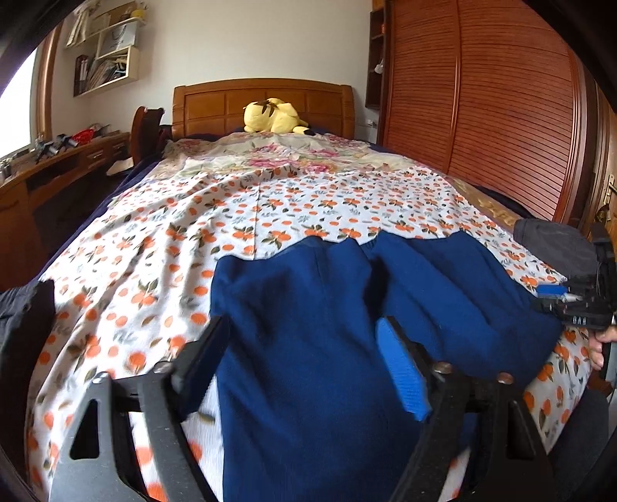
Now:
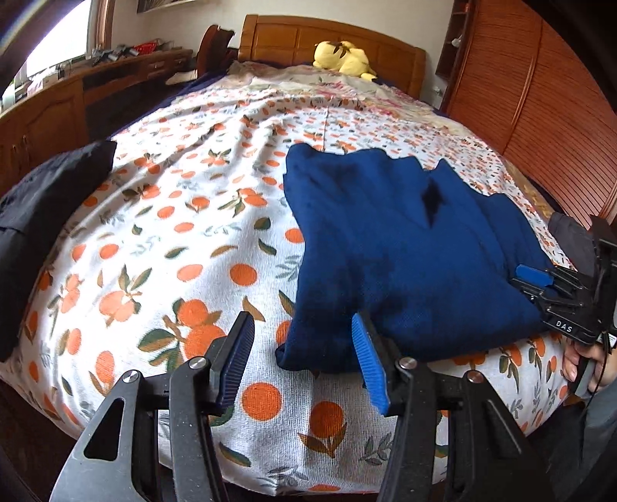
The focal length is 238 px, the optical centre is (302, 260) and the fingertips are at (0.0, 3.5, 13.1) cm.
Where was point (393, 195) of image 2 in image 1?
[333, 300]
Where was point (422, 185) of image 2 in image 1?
[363, 273]
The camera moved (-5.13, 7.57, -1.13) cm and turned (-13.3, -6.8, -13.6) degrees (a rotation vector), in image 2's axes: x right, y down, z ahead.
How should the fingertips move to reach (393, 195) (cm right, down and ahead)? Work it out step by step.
Match in image 1: (333, 300)
Lens distortion: too large to triangulate
Depth by eye: about 24.2 cm
Right of the camera: about 10.1 cm
Down from the camera: about -7.1 cm
Offset = (right, down, depth) - fingertips = (10.1, -7.1, 24.2) - (0.0, 3.5, 13.1) = (10.1, -10.6, 11.1) cm
Between the fingers? no
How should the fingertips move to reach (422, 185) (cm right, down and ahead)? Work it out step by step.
Match in image 1: (363, 273)
Lens distortion: too large to triangulate
Depth by eye: about 25.8 cm
Right of the camera: about 14.8 cm
Down from the camera: about -9.2 cm
Offset = (right, down, depth) - fingertips = (14.8, -9.2, 25.8) - (0.0, 3.5, 13.1) = (14.8, -12.7, 12.7) cm
Between the fingers? no
